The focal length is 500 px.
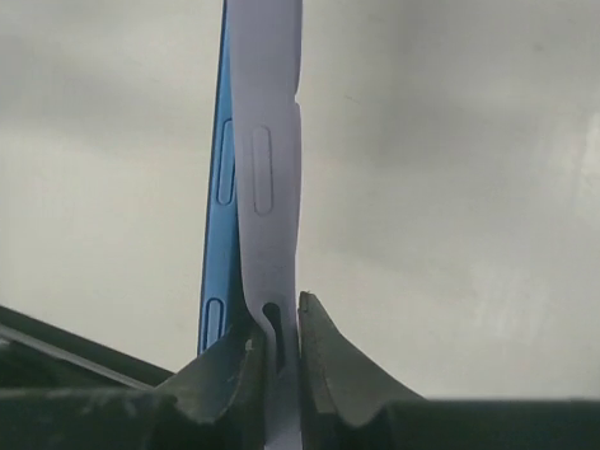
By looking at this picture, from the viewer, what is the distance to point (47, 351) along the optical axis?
0.450 metres

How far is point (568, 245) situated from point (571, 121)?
0.207ft

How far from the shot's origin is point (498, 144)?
0.862ft

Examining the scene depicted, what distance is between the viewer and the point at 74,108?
379 mm

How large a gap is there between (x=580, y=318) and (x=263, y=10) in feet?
0.812

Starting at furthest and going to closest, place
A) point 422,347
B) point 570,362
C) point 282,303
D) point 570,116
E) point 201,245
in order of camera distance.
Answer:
point 201,245 > point 422,347 > point 570,362 > point 570,116 > point 282,303

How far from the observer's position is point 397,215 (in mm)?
293

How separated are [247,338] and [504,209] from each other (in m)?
0.206

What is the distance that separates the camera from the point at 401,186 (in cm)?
28.8

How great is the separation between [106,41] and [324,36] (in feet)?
0.547

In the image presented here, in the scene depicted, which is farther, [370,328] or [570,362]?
[370,328]

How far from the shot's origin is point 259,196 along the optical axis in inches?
4.21

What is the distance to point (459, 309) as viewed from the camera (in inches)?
11.39

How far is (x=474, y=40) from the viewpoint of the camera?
0.257 m

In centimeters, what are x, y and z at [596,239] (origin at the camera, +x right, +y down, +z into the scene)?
(15.0, 0.8, 25.3)

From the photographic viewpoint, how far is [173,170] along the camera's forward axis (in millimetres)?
352

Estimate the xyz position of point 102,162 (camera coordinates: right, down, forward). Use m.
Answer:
(-0.152, -0.048, 0.378)

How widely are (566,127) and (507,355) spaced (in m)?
0.128

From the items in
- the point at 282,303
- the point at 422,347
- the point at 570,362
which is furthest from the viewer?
the point at 422,347

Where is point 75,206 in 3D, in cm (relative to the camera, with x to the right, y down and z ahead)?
(-18.3, -1.5, 40.0)

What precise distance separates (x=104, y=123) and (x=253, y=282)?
0.302 m

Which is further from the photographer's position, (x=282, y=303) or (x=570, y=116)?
(x=570, y=116)

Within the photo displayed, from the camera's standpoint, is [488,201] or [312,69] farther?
[312,69]
